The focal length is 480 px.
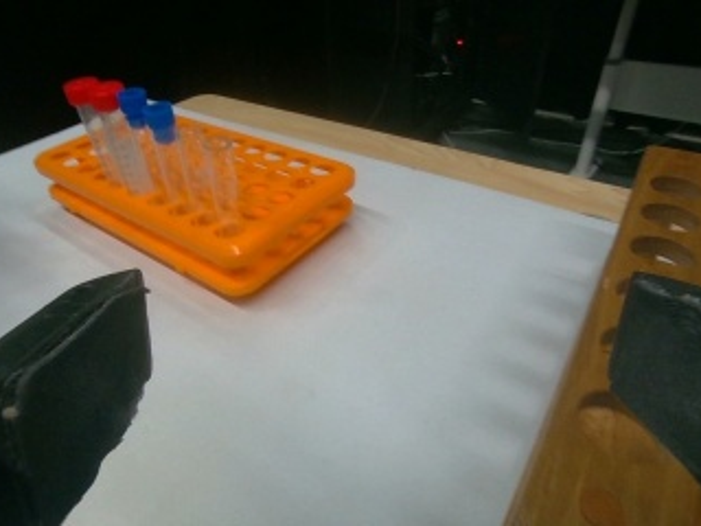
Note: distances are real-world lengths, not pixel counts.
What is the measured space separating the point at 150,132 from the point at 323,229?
0.412 ft

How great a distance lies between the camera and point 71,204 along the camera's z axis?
0.369 meters

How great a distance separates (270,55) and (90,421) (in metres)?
1.736

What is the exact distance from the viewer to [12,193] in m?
0.426

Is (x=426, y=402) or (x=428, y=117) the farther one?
(x=428, y=117)

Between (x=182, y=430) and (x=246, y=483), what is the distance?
0.146 feet

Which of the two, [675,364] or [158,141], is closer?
[675,364]

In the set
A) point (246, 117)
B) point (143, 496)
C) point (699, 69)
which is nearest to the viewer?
point (143, 496)

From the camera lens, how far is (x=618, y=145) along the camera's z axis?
1806 millimetres

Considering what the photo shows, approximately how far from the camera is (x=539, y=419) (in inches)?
9.03

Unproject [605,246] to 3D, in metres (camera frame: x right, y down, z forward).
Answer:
(0.176, -0.011, 0.335)

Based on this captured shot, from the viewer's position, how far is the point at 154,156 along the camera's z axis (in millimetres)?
295

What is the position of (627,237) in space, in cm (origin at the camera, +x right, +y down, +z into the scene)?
(11.2, -1.0, 19.7)

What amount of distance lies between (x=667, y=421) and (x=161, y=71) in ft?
5.021

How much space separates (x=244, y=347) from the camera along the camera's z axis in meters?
0.270

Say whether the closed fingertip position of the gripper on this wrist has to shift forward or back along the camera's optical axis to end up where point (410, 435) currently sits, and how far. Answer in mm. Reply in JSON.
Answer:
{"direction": "forward", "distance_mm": 112}

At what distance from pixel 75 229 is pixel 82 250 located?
0.118 feet

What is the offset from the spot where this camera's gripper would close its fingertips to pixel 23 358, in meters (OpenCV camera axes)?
(-0.045, 0.006, -0.055)

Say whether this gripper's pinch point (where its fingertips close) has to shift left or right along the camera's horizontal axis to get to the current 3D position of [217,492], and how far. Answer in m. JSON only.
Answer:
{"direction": "left", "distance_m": 0.062}

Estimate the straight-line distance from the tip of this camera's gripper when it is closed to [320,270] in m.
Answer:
0.211

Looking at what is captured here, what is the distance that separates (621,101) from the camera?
1495 millimetres

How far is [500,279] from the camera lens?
31.1 cm

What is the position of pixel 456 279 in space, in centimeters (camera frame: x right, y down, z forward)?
(6.8, 1.1, 31.2)

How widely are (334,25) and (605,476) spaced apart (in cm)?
158.5

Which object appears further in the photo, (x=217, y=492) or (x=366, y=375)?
(x=366, y=375)

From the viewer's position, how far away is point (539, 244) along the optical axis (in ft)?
1.112

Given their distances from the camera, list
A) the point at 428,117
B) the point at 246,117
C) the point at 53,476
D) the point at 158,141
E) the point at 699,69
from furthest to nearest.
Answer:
the point at 428,117, the point at 699,69, the point at 246,117, the point at 158,141, the point at 53,476
